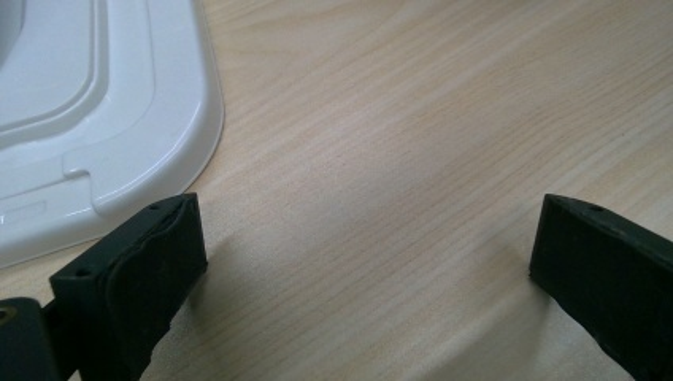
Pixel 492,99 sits 12.5 centimetres from the camera.
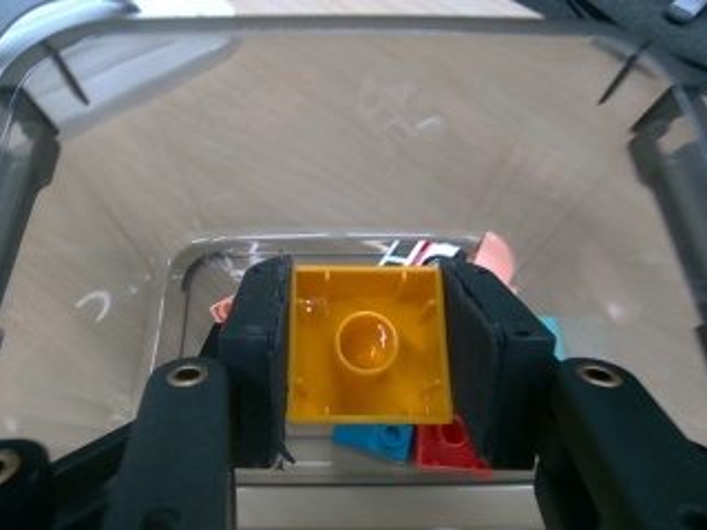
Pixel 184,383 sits 6.7 centimetres from the camera.
